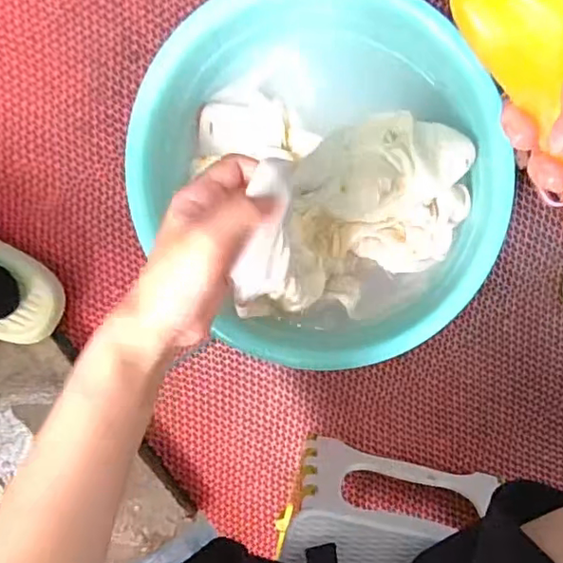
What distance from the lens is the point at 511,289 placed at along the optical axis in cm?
62.5

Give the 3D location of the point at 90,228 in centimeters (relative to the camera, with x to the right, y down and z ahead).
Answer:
(-19.9, -5.0, 69.4)

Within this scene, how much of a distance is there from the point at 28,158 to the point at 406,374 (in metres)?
0.474

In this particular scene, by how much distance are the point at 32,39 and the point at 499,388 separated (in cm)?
62.3

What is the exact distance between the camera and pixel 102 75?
27.02 inches

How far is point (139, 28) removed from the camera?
67.6cm

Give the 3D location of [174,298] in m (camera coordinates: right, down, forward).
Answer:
(-0.056, 0.013, 0.336)

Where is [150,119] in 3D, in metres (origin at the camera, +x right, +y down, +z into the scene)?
(-0.101, -0.128, 0.528)

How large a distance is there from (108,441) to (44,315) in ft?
1.156

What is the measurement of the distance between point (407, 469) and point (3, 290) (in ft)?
1.459

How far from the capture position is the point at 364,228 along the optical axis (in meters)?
0.549

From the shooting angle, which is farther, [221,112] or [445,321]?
[221,112]

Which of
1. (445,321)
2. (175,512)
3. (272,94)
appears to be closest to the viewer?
(445,321)

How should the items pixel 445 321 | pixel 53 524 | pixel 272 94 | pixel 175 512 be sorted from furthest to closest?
pixel 175 512 > pixel 272 94 > pixel 445 321 > pixel 53 524

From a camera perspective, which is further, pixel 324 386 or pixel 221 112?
pixel 324 386

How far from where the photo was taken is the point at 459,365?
637mm

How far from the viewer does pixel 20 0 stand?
693 millimetres

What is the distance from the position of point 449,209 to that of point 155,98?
10.60 inches

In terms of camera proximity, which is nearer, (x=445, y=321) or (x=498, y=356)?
(x=445, y=321)

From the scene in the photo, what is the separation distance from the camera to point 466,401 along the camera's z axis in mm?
635

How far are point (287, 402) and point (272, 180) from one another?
366mm

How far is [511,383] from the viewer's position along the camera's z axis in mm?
621

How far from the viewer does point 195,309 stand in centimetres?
34.0
